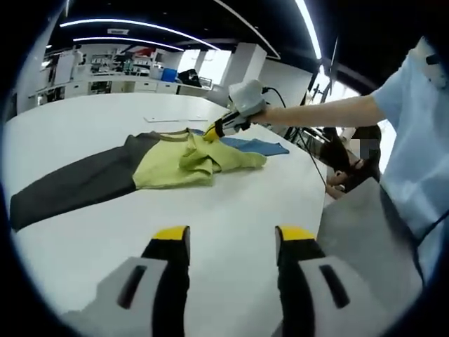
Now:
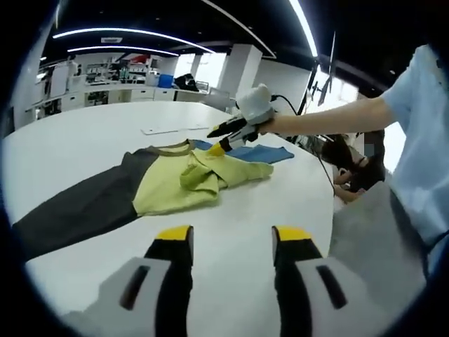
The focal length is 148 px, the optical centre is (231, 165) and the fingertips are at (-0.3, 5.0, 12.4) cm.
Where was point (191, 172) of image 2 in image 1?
[189, 156]
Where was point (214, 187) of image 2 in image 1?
[208, 168]
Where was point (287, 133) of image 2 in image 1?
[278, 123]
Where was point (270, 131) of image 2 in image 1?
[262, 122]
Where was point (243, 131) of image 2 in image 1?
[236, 120]
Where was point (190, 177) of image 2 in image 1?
[188, 160]
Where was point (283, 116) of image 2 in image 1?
[274, 108]
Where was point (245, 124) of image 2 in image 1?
[238, 115]
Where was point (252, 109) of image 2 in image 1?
[244, 101]
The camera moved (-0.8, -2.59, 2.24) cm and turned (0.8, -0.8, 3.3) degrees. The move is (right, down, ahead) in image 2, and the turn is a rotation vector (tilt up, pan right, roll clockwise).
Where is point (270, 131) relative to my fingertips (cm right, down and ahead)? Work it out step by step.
Match in image 1: (262, 122)
Lens distortion: small
With the camera's turn undone = (262, 122) rotated by (-0.8, 0.8, -3.3) degrees = (262, 122)
Shift in y = 122 − 131 = -9 px, too small to triangulate
Estimated depth ≈ 31.1 cm
Right of the camera ≈ 8.6 cm
Down from the camera ≈ -7.3 cm
From the fingertips = (right, down, depth) − fingertips = (8.6, -7.3, 31.1) − (-0.3, 5.0, 12.4) = (8.9, -12.3, 18.7) cm
Between the fingers? no
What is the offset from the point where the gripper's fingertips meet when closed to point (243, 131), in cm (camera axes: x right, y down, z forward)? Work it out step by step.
Match in image 1: (236, 120)
Lens distortion: small
With the camera's turn undone = (236, 120) rotated by (-0.8, 0.8, -3.3) degrees = (236, 122)
Shift in y = 122 − 131 = -9 px, too small to triangulate
Estimated depth ≈ 32.1 cm
Right of the camera = (x − centre x) × depth ÷ focal length = (243 − 231) × 32.1 ÷ 148 = 2.6 cm
Down from the camera = (y − centre y) × depth ÷ focal length = (131 − 165) × 32.1 ÷ 148 = -7.4 cm
From the fingertips = (right, down, depth) − fingertips = (2.6, -7.4, 32.1) − (-0.3, 5.0, 12.4) = (2.9, -12.4, 19.7) cm
Between the fingers? no
